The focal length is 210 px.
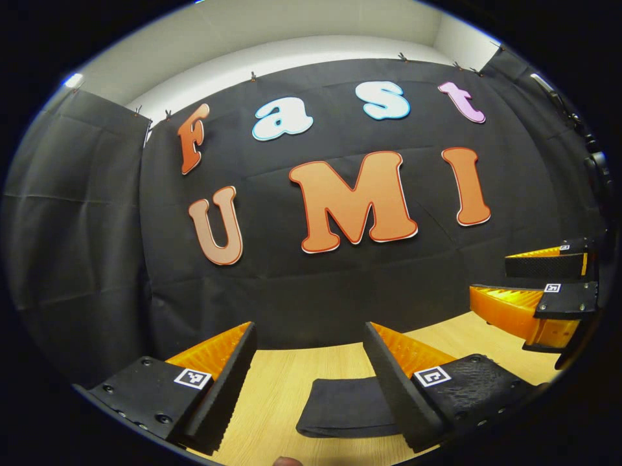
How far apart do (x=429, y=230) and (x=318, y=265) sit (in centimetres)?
38.5

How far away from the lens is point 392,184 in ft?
1.98

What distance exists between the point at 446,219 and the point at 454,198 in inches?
3.50

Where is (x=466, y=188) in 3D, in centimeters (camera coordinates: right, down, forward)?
(52.7, -17.7, 54.5)

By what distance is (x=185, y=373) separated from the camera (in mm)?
61

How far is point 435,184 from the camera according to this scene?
583mm

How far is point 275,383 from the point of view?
17.01 inches

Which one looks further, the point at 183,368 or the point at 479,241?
the point at 479,241

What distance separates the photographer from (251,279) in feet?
2.20

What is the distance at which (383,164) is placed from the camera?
0.60 metres

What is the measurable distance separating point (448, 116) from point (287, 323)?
1.07 m

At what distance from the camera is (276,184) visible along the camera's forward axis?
662 millimetres

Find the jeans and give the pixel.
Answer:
(348, 408)

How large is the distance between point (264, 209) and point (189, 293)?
484mm

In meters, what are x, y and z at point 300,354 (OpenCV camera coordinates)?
(-0.035, 0.472, 0.598)

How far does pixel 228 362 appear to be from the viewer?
0.08m

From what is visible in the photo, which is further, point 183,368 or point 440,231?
point 440,231
